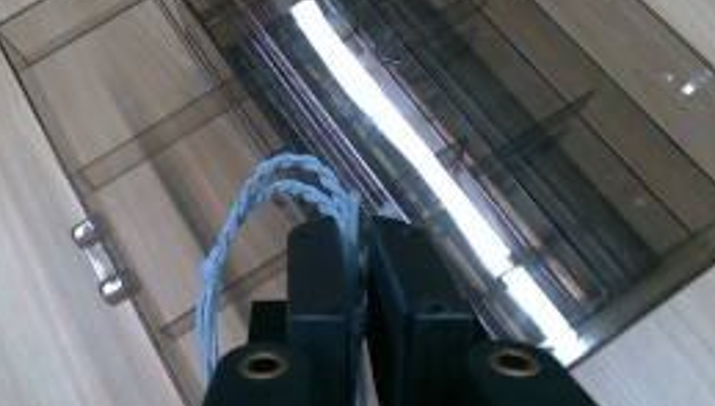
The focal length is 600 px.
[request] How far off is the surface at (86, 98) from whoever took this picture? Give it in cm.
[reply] Approx. 33.1 cm.
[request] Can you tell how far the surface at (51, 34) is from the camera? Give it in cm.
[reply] Approx. 25.2 cm.
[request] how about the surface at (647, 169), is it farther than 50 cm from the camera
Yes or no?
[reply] No.
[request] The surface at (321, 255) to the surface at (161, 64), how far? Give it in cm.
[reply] Approx. 28.6 cm.
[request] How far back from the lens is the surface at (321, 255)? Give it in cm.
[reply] Approx. 9.1 cm.
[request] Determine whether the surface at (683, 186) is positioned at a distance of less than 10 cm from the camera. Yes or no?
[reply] No.
